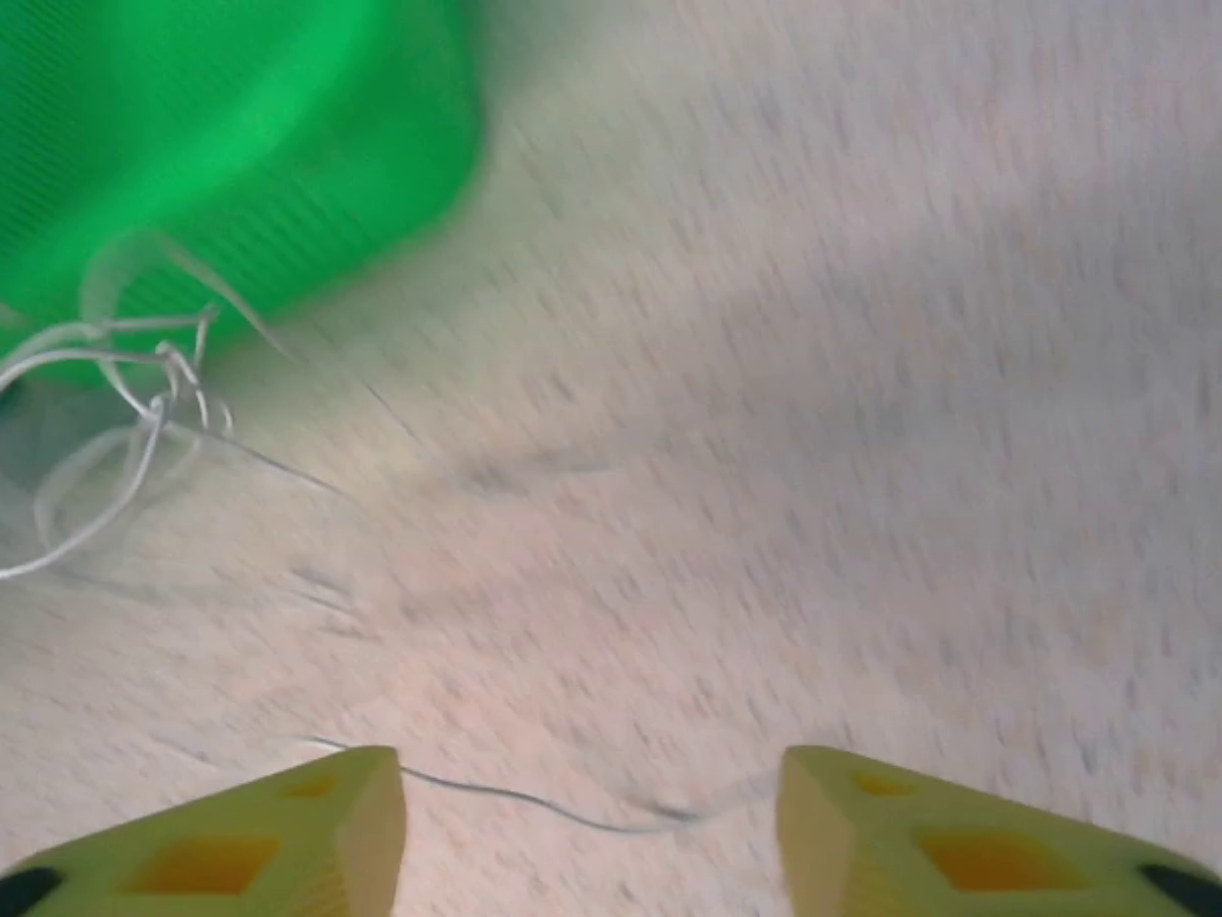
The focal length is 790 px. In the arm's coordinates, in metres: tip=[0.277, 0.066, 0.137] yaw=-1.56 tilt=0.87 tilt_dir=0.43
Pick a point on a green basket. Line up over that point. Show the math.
Green basket: pixel (285, 136)
Where the gripper would land: (799, 766)
Gap right in the image: about -0.087 m
Gap up in the image: about 0.145 m
Image right, in the arm's axes = (cos(yaw), sin(yaw)) = (cos(-1.56), sin(-1.56)) = (0.011, -1.000)
Image up, in the arm's axes = (-sin(yaw), cos(yaw)) = (1.000, 0.011)
Move = gap right * image right + gap up * image up = -0.087 * (0.011, -1.000) + 0.145 * (1.000, 0.011) = (0.144, 0.089) m
New position = tip + move = (0.277, 0.066) + (0.144, 0.089) = (0.421, 0.155) m
Length of the move = sqrt(0.144^2 + 0.089^2) = 0.169 m
Lined up already (within 0.02 m)? 0.169 >= 0.02, so no
